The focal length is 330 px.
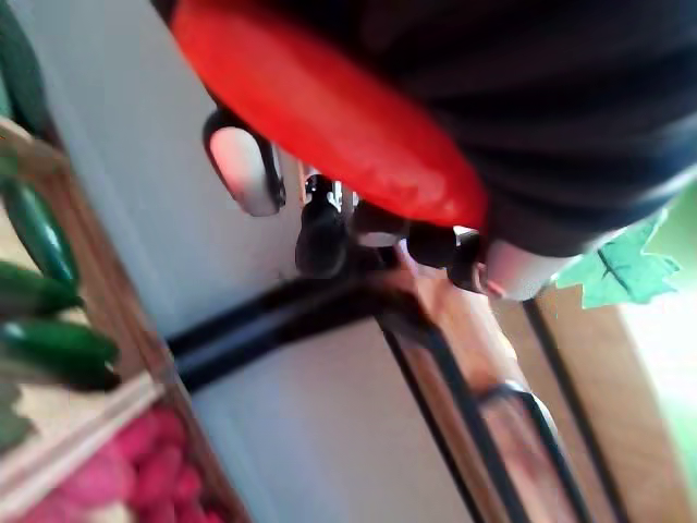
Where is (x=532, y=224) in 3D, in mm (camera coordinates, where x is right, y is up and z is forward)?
(38, 10, 72)

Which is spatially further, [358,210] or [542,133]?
[358,210]

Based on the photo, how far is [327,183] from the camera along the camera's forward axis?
0.534ft

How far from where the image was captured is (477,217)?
0.267 ft

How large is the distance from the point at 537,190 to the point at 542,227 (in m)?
0.011

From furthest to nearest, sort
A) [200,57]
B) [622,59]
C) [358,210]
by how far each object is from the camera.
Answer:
1. [358,210]
2. [200,57]
3. [622,59]

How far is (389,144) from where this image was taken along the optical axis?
0.230ft

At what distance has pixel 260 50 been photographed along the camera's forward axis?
62 mm

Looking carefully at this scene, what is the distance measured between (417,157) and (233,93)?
0.041 metres

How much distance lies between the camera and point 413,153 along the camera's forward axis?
0.234ft

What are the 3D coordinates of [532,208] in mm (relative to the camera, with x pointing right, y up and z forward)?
(36, 13, 69)

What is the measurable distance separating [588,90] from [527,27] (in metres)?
0.012

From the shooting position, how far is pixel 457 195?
77mm

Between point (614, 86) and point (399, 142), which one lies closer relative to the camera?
point (614, 86)

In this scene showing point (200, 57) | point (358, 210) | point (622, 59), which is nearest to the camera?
point (622, 59)

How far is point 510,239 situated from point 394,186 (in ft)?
0.101

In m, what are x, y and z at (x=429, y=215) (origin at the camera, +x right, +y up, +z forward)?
(0.018, 0.014, 0.081)

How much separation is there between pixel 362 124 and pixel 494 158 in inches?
1.08

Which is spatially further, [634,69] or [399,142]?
[399,142]

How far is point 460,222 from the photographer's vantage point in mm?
84

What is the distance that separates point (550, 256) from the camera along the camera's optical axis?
0.078 m

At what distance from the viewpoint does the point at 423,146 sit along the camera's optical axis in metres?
0.071

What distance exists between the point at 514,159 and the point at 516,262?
0.032 metres
